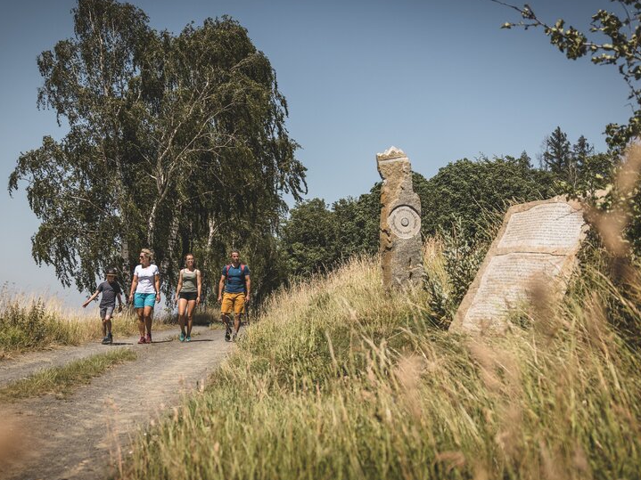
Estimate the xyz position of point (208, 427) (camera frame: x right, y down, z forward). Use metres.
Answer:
(-0.72, 1.20, 2.86)

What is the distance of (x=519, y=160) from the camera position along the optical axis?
29.1 metres

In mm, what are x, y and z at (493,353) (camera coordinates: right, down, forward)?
(1159, 765, 3059)

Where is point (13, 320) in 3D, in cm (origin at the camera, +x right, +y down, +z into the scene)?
(-640, 167, 919)

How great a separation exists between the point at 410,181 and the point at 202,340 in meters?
6.37

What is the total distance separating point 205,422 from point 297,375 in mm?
1551

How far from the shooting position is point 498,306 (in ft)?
17.8

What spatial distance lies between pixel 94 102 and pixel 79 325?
905cm

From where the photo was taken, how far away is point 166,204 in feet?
55.6

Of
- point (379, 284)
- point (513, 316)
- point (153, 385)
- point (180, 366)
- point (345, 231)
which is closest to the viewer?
point (513, 316)

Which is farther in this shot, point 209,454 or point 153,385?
point 153,385

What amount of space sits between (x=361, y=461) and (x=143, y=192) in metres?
15.8

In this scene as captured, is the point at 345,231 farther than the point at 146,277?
Yes

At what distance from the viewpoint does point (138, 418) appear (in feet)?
14.0

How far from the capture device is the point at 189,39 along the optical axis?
1715 centimetres

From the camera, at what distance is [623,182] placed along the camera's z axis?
12.5ft

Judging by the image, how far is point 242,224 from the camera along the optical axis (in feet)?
60.6

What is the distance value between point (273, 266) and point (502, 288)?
15.8m

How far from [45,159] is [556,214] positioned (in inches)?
619

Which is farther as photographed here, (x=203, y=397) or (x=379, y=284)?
(x=379, y=284)

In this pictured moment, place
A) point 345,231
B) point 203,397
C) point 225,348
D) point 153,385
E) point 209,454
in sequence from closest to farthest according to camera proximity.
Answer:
point 209,454
point 203,397
point 153,385
point 225,348
point 345,231

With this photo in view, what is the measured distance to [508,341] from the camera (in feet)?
11.3

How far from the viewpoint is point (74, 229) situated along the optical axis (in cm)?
1521
